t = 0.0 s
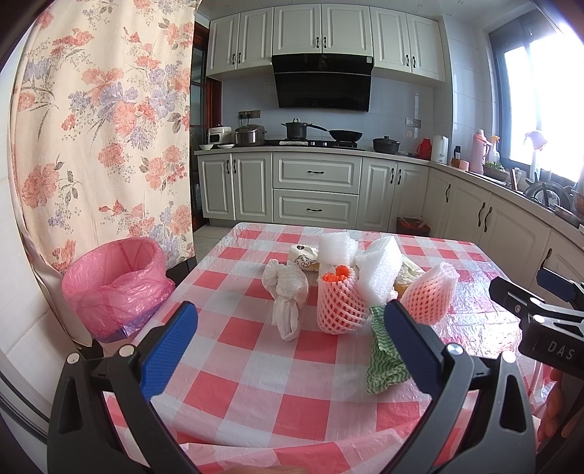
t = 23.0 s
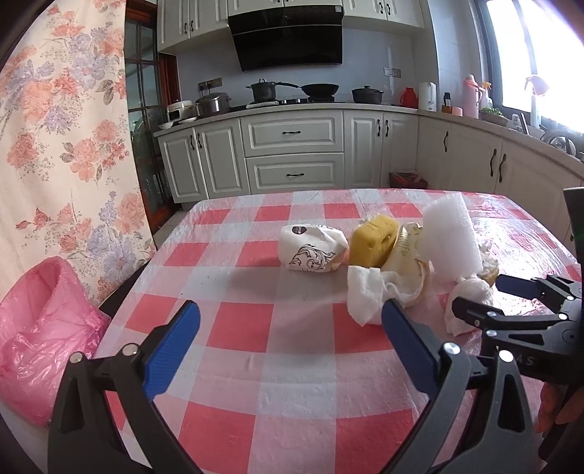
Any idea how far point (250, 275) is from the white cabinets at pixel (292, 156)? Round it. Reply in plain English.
I get 1.48 metres.
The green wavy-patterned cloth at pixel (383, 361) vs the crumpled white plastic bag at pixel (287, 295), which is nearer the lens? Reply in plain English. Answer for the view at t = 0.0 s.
Going with the green wavy-patterned cloth.
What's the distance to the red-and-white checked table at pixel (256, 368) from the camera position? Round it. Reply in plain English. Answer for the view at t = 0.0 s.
It's roughly 0.26 metres from the lens.
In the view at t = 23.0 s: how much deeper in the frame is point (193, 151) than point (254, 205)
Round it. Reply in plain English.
Close to 1.18 metres.
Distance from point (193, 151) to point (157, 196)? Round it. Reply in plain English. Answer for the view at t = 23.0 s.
I'd say 0.61 metres.
